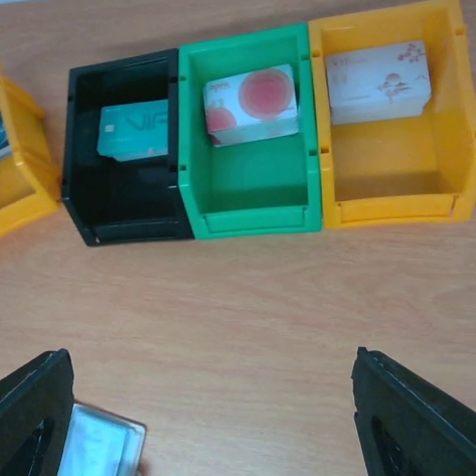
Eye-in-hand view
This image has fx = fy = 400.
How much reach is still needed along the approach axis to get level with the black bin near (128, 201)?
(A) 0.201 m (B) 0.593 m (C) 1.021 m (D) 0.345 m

(D) 0.345 m

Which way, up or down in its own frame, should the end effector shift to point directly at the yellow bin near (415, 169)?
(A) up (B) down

(B) down

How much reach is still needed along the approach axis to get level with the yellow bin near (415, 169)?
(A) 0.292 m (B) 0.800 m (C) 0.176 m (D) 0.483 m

(A) 0.292 m

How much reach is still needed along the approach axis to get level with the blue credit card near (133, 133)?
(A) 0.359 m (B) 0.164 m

(A) 0.359 m

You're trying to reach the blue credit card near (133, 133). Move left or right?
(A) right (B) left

(B) left

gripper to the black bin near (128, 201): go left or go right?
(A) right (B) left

(B) left

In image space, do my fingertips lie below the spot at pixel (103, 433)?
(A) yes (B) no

(B) no

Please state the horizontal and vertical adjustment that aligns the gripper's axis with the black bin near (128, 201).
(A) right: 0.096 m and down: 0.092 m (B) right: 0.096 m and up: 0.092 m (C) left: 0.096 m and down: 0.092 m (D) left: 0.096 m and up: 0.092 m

(C) left: 0.096 m and down: 0.092 m

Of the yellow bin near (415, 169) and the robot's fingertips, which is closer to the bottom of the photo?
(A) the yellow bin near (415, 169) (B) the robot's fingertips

(B) the robot's fingertips

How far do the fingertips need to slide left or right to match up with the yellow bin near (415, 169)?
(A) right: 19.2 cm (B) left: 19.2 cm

(A) right: 19.2 cm

